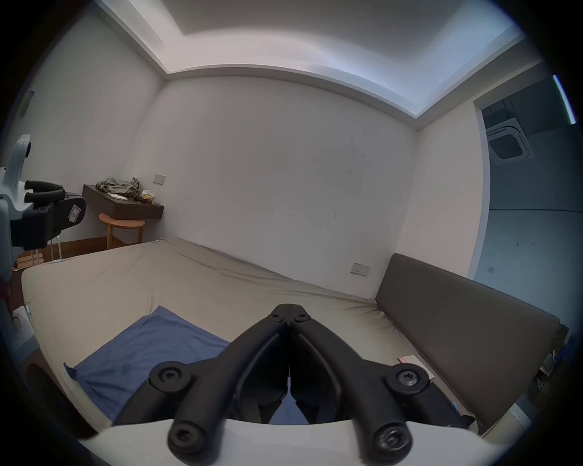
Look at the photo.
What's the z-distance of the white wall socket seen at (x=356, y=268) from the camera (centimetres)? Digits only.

145

